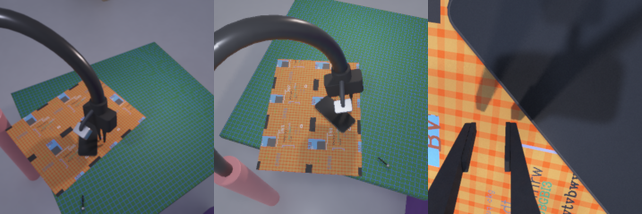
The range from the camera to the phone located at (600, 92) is 4.4 in.
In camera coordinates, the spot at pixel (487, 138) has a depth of 5.4 in.
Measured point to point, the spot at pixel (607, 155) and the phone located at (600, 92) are 1.3 in apart.
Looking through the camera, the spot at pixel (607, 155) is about 4.8 in away.
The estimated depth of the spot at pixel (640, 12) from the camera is 3.9 in.
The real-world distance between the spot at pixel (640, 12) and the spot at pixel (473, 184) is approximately 4.9 in.
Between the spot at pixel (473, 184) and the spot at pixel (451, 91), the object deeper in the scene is the spot at pixel (473, 184).
